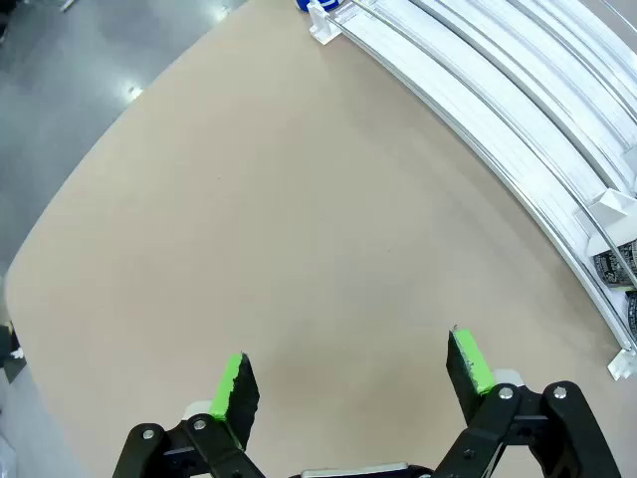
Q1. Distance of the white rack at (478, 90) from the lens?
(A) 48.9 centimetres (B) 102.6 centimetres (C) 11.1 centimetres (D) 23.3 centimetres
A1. D

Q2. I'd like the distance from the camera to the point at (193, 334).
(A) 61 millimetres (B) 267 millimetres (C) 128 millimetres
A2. B

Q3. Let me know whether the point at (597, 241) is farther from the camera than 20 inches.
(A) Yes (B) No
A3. B

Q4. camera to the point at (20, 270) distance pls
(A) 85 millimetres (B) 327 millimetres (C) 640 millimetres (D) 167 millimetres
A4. B

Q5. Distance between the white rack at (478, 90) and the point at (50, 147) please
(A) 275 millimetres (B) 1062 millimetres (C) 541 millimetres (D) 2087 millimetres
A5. D

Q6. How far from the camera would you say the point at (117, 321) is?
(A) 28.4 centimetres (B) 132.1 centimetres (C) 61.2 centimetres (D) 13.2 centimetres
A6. A

